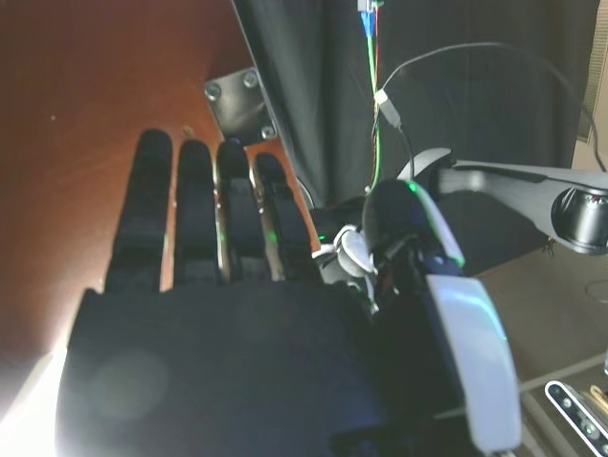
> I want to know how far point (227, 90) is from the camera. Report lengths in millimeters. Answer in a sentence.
Looking through the camera, point (227, 90) is about 183 millimeters away.
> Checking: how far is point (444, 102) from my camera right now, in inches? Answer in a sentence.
Seen from the camera, point (444, 102) lies at a depth of 32.3 inches.
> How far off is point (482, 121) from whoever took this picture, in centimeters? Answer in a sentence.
The camera sees point (482, 121) at a depth of 87.3 centimeters.
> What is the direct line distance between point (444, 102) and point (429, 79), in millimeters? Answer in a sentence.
As the crow flies, point (444, 102) to point (429, 79) is 80 millimeters.
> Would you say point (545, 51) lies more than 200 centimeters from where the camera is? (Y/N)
N
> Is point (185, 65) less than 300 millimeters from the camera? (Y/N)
Y
